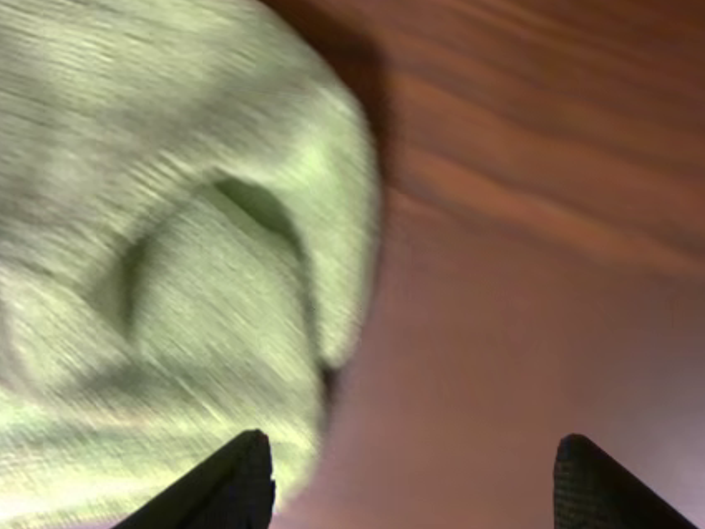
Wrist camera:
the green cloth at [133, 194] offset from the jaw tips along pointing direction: 12.1 centimetres
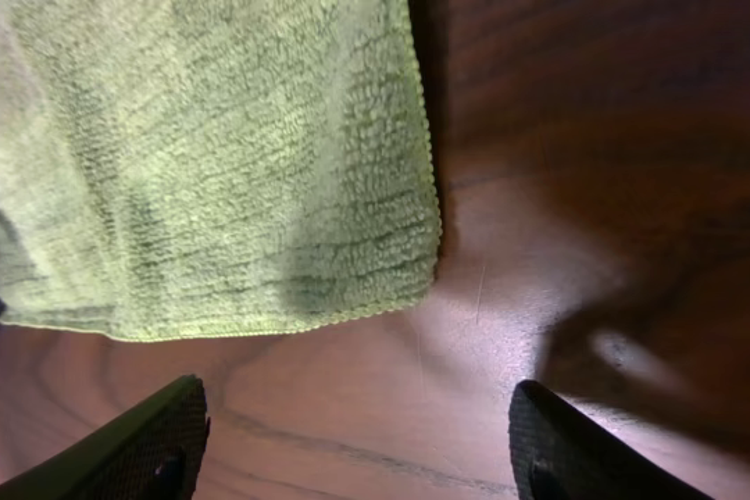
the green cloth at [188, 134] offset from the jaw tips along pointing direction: 6.4 centimetres
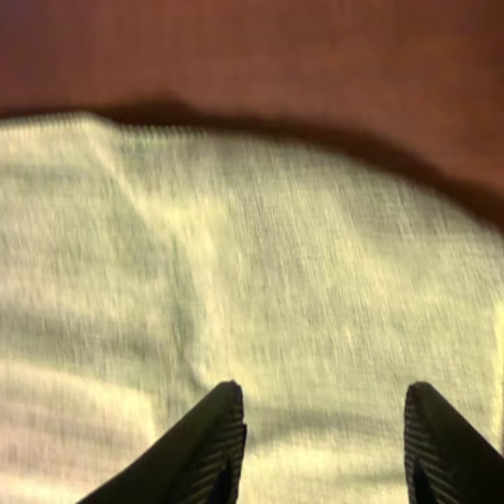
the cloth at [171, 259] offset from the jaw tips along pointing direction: 11.7 centimetres
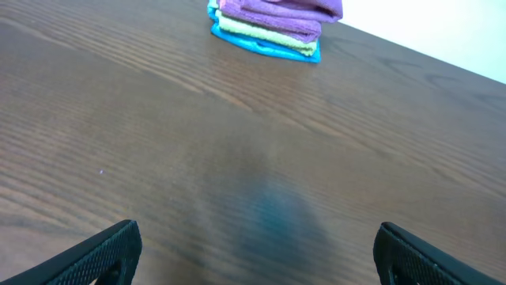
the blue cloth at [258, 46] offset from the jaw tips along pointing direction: 33.2 centimetres
